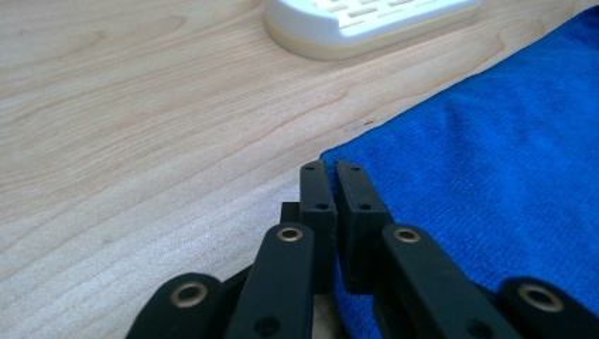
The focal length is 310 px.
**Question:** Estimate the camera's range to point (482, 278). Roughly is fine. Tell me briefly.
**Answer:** Measured from the camera, point (482, 278) is 93 mm away.

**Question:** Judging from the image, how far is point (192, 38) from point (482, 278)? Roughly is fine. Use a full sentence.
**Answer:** In the real scene, point (192, 38) and point (482, 278) are separated by 173 mm, point to point.

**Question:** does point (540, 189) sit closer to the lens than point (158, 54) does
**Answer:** yep

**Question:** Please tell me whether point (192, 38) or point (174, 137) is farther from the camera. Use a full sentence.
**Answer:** Of the pair point (192, 38) and point (174, 137), the one farther out is point (192, 38).

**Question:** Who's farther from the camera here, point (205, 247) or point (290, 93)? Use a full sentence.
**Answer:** When point (205, 247) and point (290, 93) are compared by camera distance, the farther is point (290, 93).

